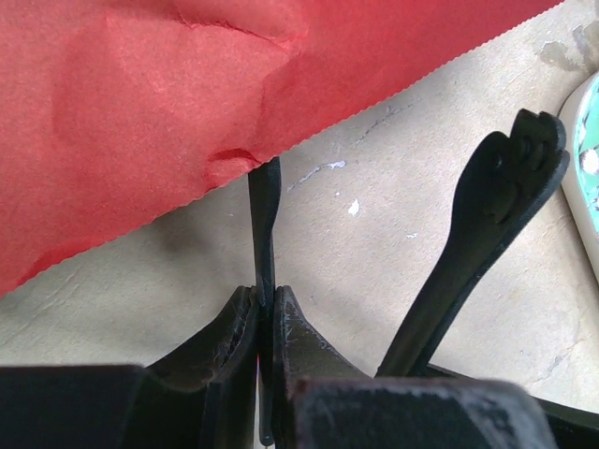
The spot at (x=101, y=324) and the spot at (x=590, y=28): which is further from the camera? The spot at (x=590, y=28)
Depth order question: does the spot at (x=505, y=270) come after the spot at (x=513, y=412) going away from the camera? Return a boolean. True
Pick the farther one: the spot at (x=291, y=300) or the spot at (x=283, y=156). The spot at (x=283, y=156)
Calculate the distance from the spot at (x=513, y=412) to the spot at (x=590, y=28). About 284 mm
depth of the spot at (x=353, y=315) About 195 mm
